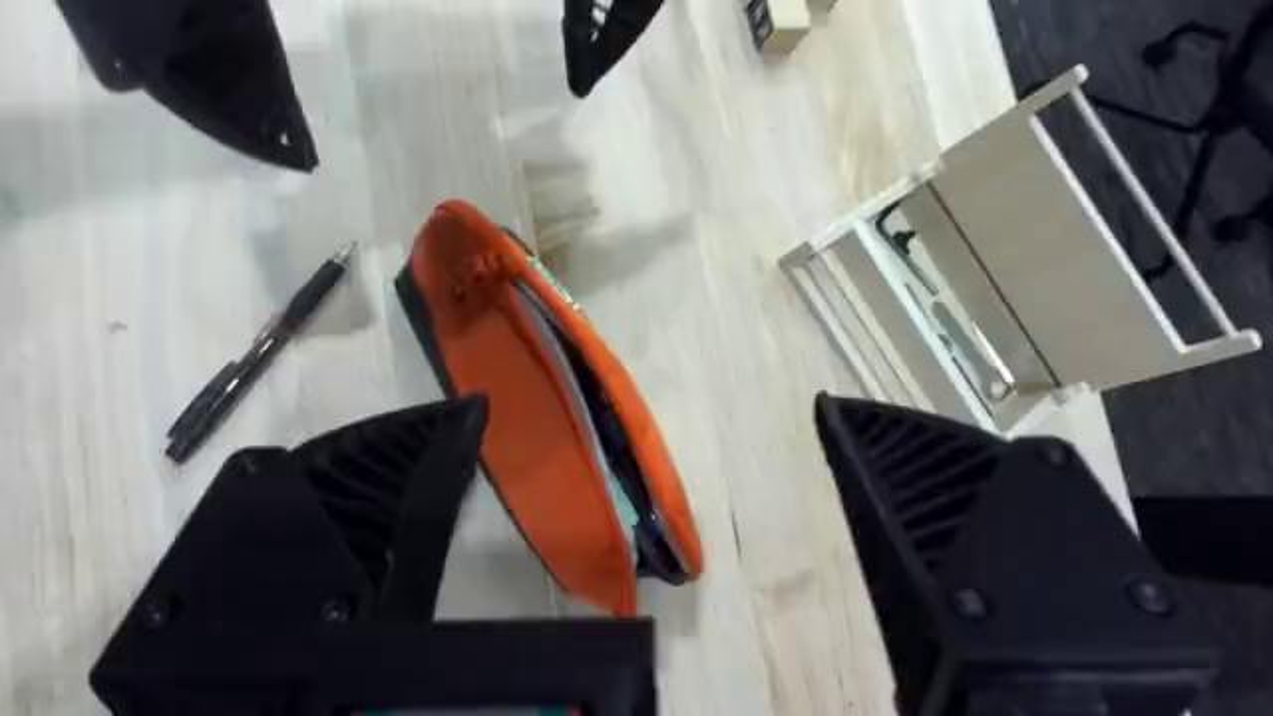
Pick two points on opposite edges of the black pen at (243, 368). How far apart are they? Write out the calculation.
Real span ≈ 14.1 cm
Edges: (170, 454), (351, 243)
Apparent span = √((351 - 170)² + (454 - 243)²) = 278 px
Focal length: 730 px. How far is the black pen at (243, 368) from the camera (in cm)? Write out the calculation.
Distance from the camera = focal length × real span / apparent span = 730 × 14.1 / 278 = 37.0 cm
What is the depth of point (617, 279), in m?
0.456
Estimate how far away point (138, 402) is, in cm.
36.8
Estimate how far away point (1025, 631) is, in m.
0.102
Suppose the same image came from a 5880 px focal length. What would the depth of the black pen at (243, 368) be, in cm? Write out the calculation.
Distance from the camera = focal length × real span / apparent span = 5880 × 14.1 / 278 = 298.2 cm
